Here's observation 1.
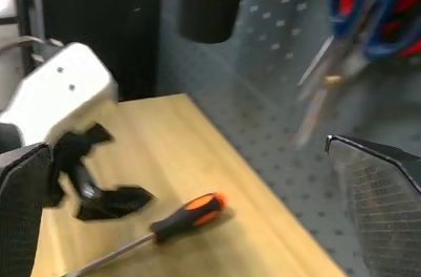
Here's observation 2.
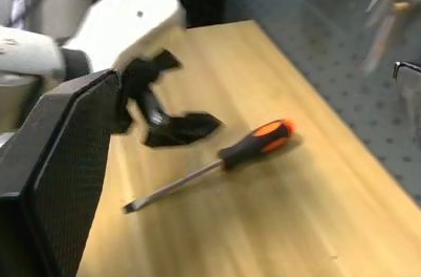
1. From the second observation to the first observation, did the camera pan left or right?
right
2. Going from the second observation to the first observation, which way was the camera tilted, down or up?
up
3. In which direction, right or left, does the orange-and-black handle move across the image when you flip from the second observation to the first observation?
left
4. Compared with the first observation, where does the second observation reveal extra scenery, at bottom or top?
bottom
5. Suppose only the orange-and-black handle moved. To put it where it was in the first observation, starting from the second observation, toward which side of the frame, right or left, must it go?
left
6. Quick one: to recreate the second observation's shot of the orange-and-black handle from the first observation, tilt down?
yes
